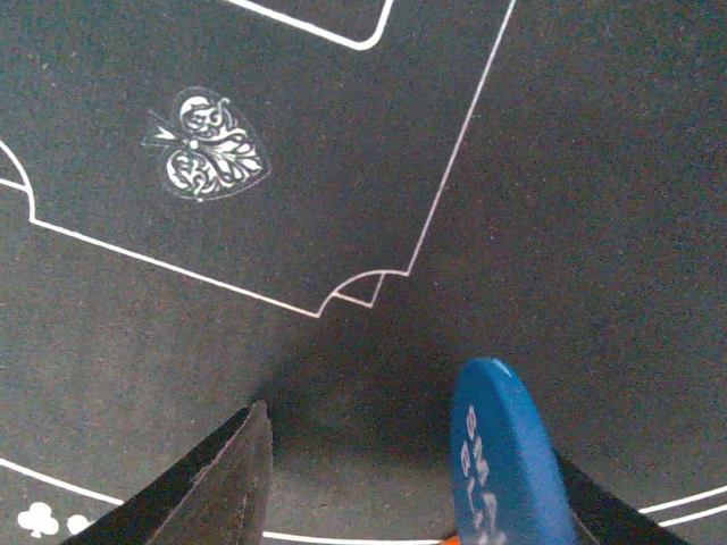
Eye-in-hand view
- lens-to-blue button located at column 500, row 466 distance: 7 centimeters
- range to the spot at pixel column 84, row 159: 8 centimeters
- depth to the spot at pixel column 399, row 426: 10 centimeters
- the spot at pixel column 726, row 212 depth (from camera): 8 centimeters
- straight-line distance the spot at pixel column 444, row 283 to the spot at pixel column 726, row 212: 6 centimeters
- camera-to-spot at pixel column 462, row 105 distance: 8 centimeters
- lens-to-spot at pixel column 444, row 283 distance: 9 centimeters
